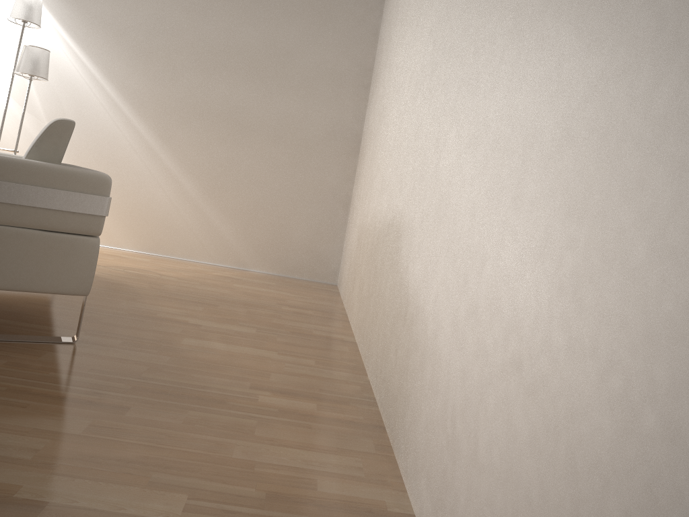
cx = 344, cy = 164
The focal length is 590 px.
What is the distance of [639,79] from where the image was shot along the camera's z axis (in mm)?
629

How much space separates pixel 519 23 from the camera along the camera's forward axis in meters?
1.08

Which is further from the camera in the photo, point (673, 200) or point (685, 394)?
point (673, 200)

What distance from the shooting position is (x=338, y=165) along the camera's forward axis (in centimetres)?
461

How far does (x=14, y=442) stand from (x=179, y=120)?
3.51 meters

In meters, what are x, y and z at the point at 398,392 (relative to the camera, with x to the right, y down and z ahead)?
(0.15, 0.61, 1.58)

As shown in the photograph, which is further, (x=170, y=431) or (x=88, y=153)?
(x=88, y=153)

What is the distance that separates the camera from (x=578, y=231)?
0.71 metres

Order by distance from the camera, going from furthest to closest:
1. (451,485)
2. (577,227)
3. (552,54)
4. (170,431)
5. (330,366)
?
(330,366) → (170,431) → (451,485) → (552,54) → (577,227)

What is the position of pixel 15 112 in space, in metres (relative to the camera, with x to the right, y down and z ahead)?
(-2.51, -0.39, 4.49)

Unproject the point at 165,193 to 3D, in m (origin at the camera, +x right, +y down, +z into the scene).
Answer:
(-1.38, 0.23, 4.52)

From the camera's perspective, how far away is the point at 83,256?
1.85m

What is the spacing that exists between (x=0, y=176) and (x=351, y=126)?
3109 mm

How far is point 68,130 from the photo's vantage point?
1.96 meters

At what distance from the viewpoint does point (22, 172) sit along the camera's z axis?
1767 millimetres

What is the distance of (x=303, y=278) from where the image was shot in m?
4.54

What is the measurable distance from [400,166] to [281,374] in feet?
2.85

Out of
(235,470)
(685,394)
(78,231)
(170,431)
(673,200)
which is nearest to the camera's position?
(685,394)

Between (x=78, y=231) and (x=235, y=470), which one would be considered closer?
(x=235, y=470)

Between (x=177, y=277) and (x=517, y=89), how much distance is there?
3072 mm

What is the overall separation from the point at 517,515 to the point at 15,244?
1587 millimetres

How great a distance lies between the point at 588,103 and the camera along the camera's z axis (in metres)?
0.74

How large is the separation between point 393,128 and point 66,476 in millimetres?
1899
